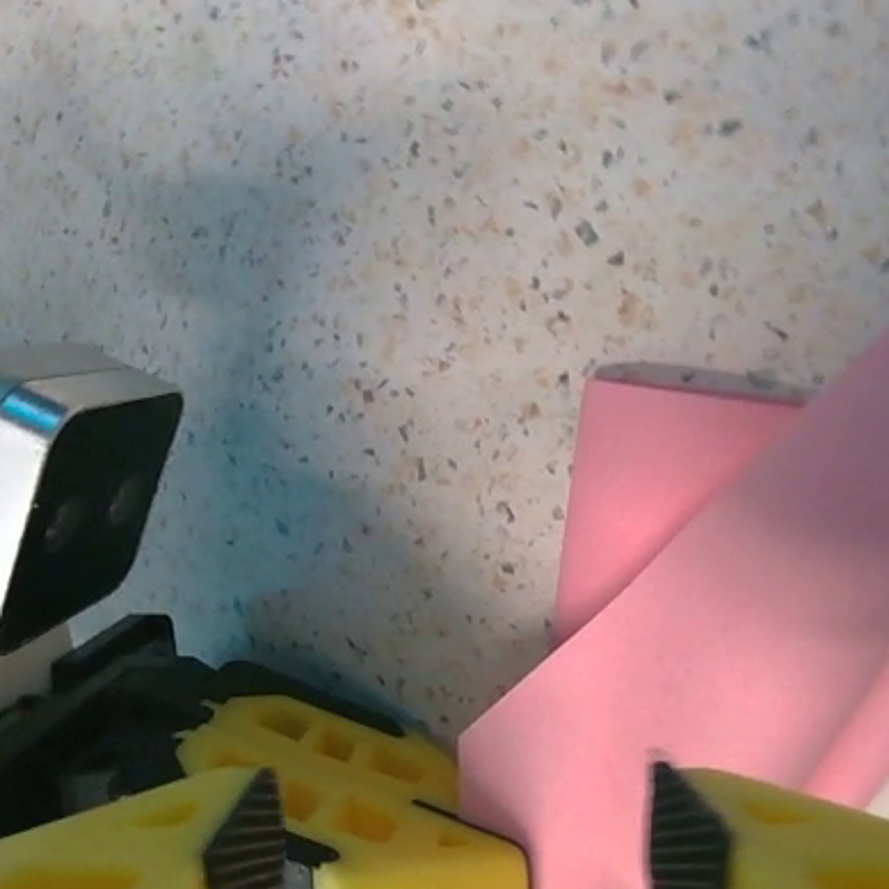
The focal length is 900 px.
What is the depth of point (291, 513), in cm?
20.6
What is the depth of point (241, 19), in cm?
20.8
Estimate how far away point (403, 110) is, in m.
0.18
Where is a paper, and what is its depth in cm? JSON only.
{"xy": [787, 574], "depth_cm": 12.9}
